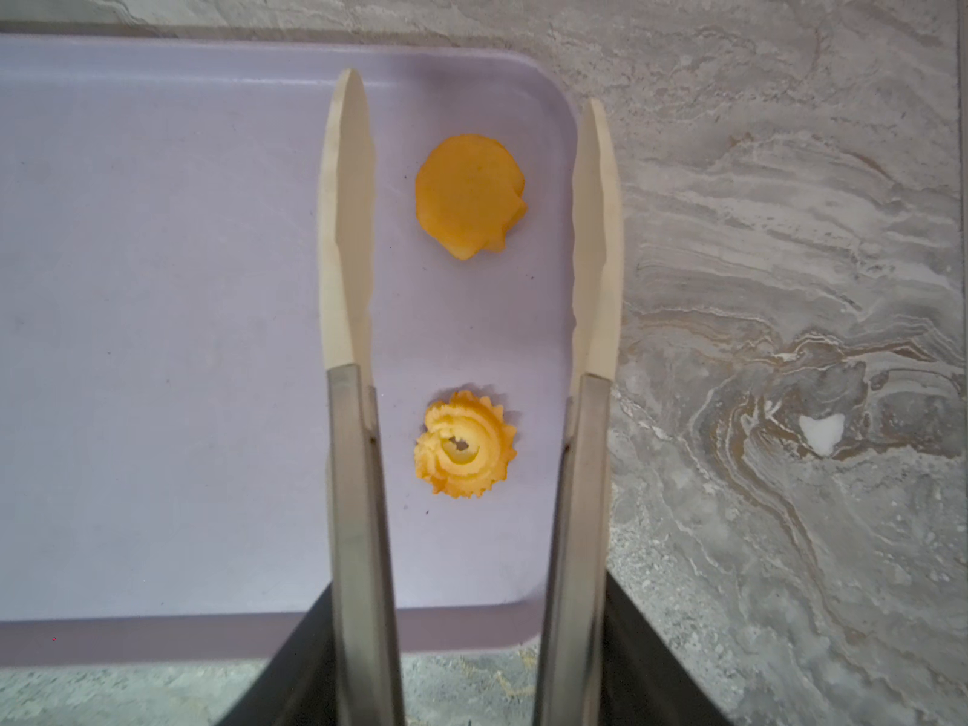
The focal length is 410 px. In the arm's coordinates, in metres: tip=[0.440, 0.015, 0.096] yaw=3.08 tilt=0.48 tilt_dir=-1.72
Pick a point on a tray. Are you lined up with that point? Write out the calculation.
Tray: at (125, 437)
Spot straight below the gripper: (480, 493)
Offset right in the picture ≈ -0.145 m
Offset up in the picture ≈ 0.020 m
Picture right, in the arm's axes = (cos(yaw), sin(yaw)) = (cos(3.08), sin(3.08)) = (-0.998, 0.062)
Picture up, in the arm's axes = (-sin(yaw), cos(yaw)) = (-0.062, -0.998)
Move = offset right × picture right + offset up × picture up = -0.145 × (-0.998, 0.062) + 0.020 × (-0.062, -0.998) = (0.143, -0.029) m
New position = tip + move = (0.440, 0.015) + (0.143, -0.029) = (0.583, -0.014) m
Distance to move = √(0.143² + (-0.029)²) = 0.146 m
Lined up (within 0.02 m)? 0.146 ≥ 0.02, so no
